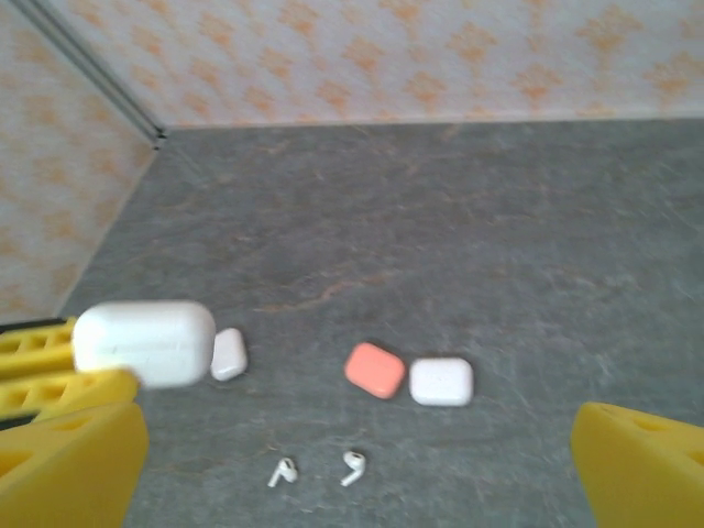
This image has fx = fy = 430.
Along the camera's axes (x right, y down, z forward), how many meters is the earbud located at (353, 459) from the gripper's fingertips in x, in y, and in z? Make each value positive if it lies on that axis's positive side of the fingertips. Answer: (-0.003, 0.156, 0.318)
